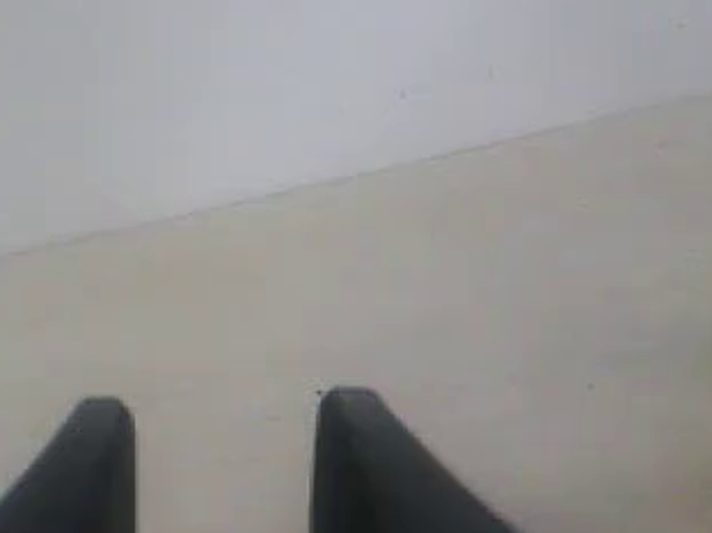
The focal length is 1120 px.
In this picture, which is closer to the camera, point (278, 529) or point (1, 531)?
point (1, 531)

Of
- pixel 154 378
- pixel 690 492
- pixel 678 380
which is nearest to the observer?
pixel 690 492

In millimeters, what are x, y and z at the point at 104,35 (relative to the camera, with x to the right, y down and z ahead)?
(-153, -141, 671)

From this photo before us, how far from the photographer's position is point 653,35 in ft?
2.338

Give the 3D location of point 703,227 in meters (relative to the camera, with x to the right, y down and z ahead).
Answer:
(0.169, -0.020, 0.581)

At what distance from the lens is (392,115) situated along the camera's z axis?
2.348ft

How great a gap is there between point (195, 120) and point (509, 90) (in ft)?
0.647

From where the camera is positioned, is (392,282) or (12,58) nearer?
(392,282)

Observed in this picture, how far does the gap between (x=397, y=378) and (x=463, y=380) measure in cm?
3.0

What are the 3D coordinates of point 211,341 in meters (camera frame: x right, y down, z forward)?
(-0.073, 0.039, 0.571)

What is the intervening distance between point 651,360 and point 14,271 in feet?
1.287

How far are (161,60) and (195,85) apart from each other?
2.7 cm

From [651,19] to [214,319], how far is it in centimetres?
33.1

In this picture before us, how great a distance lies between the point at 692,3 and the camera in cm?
70.7

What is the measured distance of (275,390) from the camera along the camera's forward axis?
52.4 cm

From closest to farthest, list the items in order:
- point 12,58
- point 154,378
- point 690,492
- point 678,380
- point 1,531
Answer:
point 1,531 → point 690,492 → point 678,380 → point 154,378 → point 12,58

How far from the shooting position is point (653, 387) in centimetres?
47.7

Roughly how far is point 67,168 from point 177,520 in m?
0.321

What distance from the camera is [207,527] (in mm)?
447

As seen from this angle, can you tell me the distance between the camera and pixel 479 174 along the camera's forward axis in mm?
688

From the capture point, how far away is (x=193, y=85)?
69.2cm

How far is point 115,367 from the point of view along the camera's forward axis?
22.29 inches

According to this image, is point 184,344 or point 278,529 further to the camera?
point 184,344
